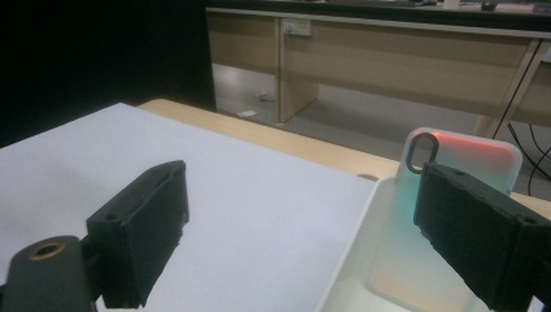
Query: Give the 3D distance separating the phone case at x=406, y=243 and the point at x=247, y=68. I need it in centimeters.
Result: 181.9 centimeters
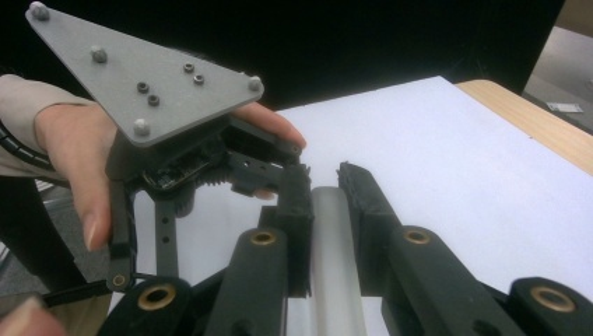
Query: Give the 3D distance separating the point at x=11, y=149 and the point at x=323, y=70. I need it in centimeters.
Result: 96.1 centimeters
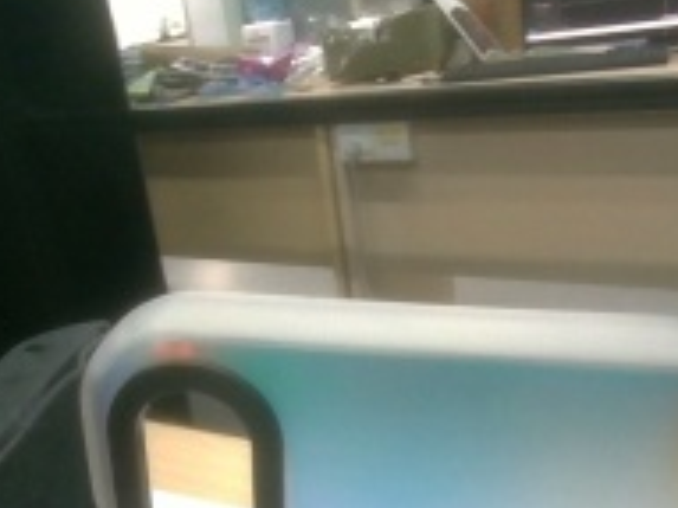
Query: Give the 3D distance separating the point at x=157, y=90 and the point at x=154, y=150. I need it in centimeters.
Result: 14.9 centimeters
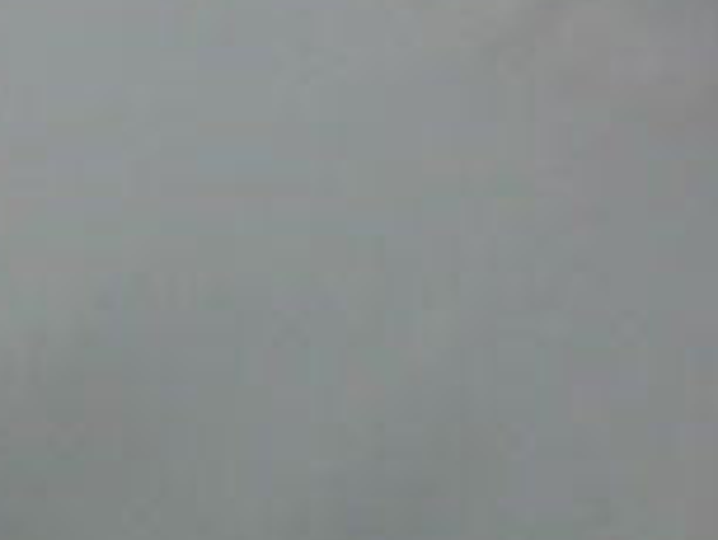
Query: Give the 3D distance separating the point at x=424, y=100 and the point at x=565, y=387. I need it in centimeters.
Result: 11.2 centimeters
